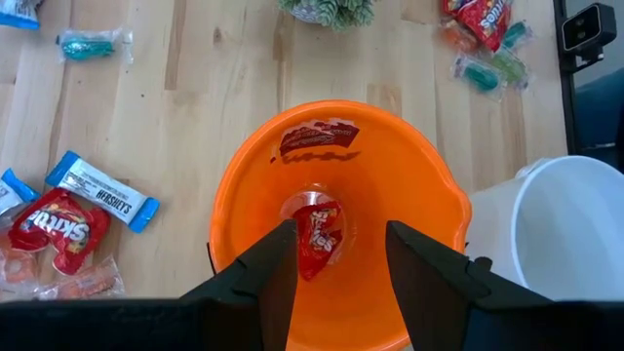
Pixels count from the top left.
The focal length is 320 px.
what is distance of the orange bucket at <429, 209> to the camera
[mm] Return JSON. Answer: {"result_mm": 238}
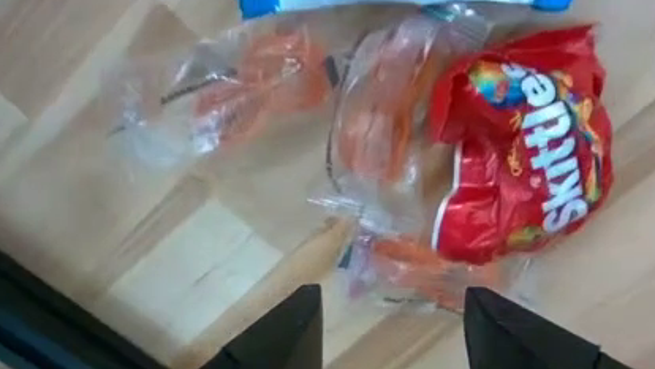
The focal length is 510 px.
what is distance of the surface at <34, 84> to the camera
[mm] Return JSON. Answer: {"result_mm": 159}
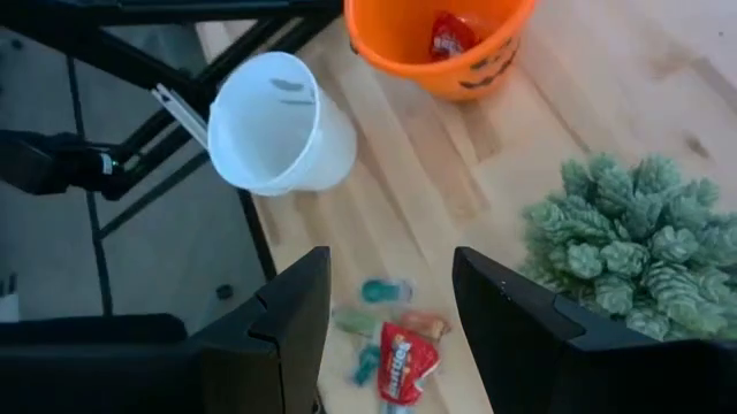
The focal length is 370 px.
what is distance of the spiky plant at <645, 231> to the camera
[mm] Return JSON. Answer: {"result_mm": 226}
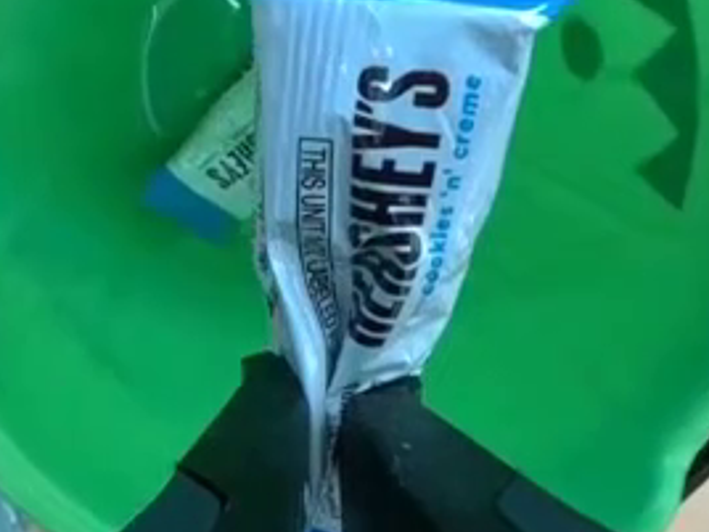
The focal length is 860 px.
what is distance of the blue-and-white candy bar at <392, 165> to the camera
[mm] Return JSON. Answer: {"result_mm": 87}
